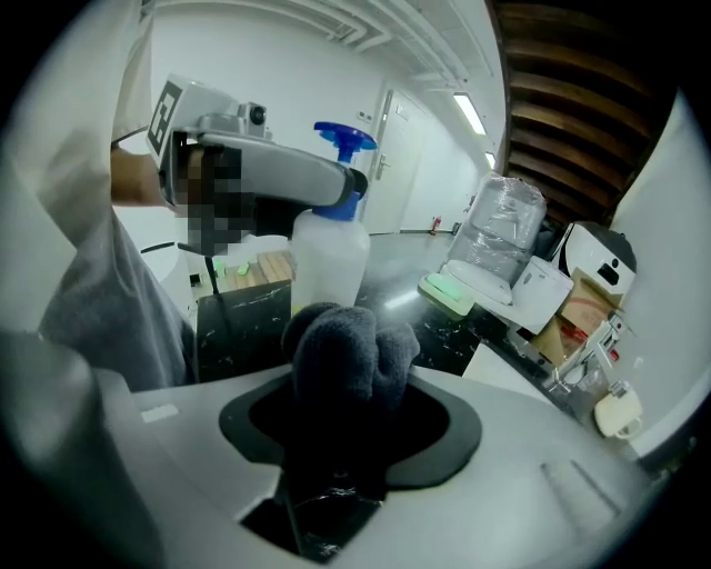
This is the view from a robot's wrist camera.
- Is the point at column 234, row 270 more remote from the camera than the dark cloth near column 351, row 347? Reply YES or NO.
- YES
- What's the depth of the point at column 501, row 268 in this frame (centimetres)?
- 94.5 cm
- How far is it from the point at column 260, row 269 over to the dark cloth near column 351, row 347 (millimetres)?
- 1832 mm
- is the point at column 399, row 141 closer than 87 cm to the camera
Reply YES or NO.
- NO
